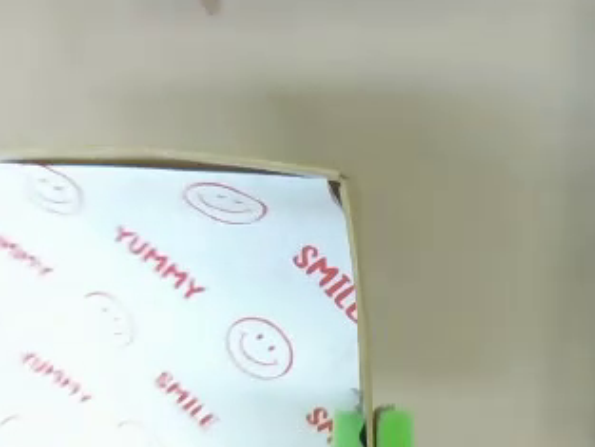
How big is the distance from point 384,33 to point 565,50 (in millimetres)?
89

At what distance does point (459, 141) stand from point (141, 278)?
0.221m

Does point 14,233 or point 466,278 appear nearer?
point 14,233

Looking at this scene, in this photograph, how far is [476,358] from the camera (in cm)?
35.6

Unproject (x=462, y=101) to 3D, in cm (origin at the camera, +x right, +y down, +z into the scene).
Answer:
(8.0, -6.1, 32.9)

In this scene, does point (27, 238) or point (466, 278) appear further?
point (466, 278)

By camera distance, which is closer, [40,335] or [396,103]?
[40,335]

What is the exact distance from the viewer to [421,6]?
1.064ft

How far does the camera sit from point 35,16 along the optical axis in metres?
0.379

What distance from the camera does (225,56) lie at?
0.355 metres

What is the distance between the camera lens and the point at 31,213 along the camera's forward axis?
153 mm

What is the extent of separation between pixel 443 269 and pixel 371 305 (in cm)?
4.4

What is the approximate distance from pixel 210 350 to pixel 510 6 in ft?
0.790

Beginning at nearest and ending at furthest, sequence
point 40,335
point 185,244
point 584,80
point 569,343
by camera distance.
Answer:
point 185,244 → point 40,335 → point 584,80 → point 569,343

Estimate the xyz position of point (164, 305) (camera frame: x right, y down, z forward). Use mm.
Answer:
(-30, 18, 153)

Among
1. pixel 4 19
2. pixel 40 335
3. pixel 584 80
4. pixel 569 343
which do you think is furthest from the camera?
pixel 4 19

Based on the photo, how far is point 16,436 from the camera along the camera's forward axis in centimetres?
18.4

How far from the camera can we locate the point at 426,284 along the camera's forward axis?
1.162 ft

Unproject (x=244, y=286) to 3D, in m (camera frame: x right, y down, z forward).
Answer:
(-0.011, 0.013, 0.146)

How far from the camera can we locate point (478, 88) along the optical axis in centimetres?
32.6

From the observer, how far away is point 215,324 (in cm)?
15.1

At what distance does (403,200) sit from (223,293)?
0.700 feet

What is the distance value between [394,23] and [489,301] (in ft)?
0.493
